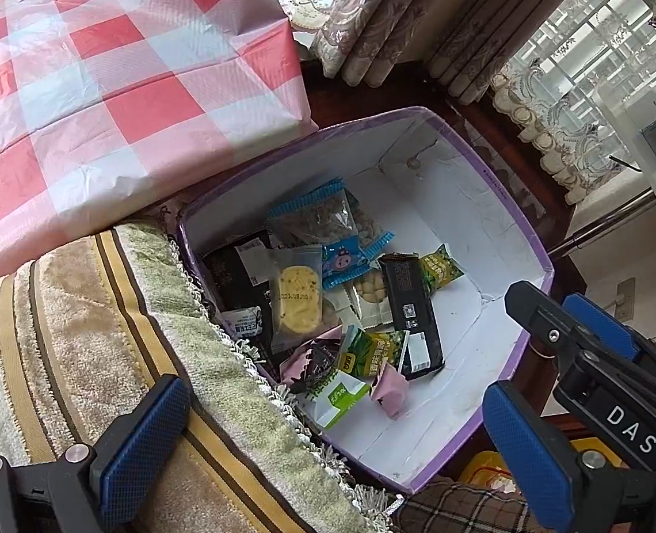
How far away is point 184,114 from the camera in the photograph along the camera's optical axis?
0.20m

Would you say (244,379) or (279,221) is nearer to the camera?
(244,379)

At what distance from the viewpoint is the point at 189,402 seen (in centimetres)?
10.2

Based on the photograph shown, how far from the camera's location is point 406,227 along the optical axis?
428 millimetres

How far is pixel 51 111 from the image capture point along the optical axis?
0.544 feet

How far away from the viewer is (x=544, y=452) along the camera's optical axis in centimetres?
6.2

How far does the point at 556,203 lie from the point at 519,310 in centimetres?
175.9

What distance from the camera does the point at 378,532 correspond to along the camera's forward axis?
10.8 centimetres

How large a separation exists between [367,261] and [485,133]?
160.5 cm

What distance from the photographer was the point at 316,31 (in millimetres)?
1085

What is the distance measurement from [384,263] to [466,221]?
0.13 m

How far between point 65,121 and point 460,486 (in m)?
0.64

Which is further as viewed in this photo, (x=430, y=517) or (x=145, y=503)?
(x=430, y=517)

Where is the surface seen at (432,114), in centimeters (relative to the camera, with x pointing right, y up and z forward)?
(11.4, 16.8, 35.4)

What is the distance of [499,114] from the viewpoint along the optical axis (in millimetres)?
1491

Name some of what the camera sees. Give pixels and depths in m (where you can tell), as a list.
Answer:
- red-checked cloth (54, 54)
- striped sofa cushion (54, 342): 0.089 m

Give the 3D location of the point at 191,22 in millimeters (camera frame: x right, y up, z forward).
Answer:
(-117, 210, 235)

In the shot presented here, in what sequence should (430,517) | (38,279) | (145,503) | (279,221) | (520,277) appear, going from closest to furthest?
(145,503)
(38,279)
(279,221)
(520,277)
(430,517)
